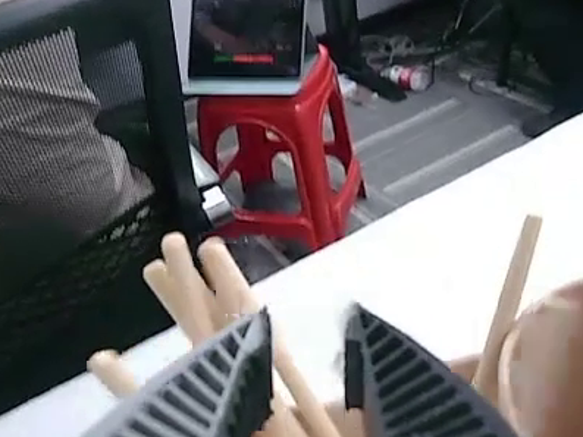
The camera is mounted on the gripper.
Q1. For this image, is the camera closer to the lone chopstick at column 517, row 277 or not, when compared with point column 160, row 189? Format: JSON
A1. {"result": true}

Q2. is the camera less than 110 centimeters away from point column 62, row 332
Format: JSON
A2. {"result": true}

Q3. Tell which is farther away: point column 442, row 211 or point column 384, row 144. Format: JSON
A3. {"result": "point column 384, row 144"}

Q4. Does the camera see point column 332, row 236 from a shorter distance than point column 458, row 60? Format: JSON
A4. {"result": true}

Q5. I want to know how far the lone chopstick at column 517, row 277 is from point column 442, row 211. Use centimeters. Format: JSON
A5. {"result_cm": 31.6}

